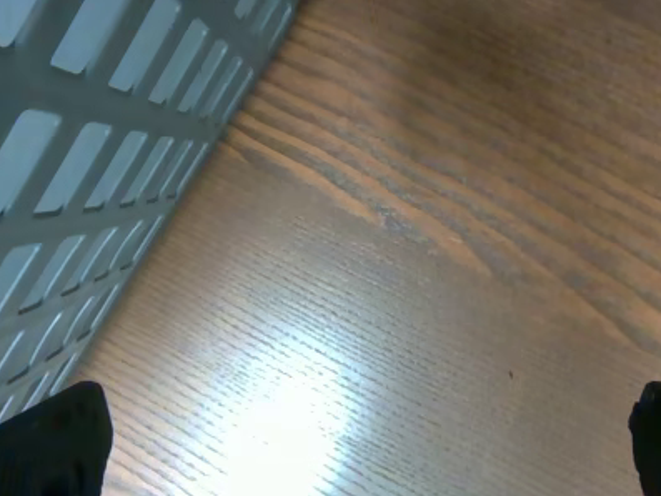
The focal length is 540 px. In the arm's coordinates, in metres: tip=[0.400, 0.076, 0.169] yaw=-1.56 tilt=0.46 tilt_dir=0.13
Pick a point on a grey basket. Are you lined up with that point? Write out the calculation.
Grey basket: at (52, 47)
Going straight down, the gripper lands at: (384, 290)
Gap right in the image: about -0.068 m
Gap up in the image: about 0.071 m
Image right, in the arm's axes = (cos(yaw), sin(yaw)) = (cos(-1.56), sin(-1.56)) = (0.011, -1.000)
Image up, in the arm's axes = (-sin(yaw), cos(yaw)) = (1.000, 0.011)
Move = gap right * image right + gap up * image up = -0.068 * (0.011, -1.000) + 0.071 * (1.000, 0.011) = (0.070, 0.069) m
New position = tip + move = (0.400, 0.076) + (0.070, 0.069) = (0.470, 0.145) m
Distance to move = sqrt(0.070^2 + 0.069^2) = 0.098 m
Lined up (within 0.02 m)? 0.098 >= 0.02, so no
